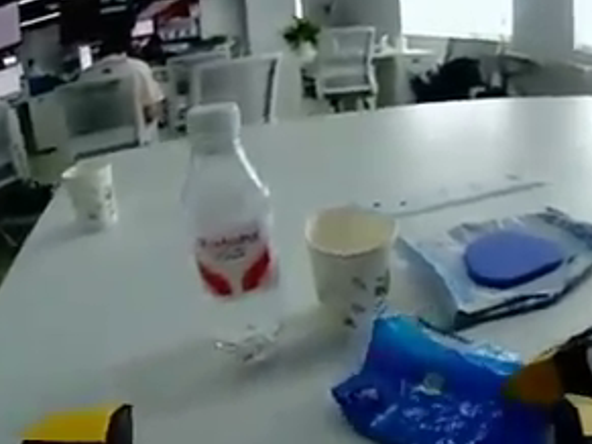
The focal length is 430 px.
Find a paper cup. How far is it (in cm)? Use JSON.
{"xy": [363, 231], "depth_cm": 32.5}
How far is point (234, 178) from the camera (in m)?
0.248
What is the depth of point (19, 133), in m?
2.150
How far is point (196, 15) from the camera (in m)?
5.458
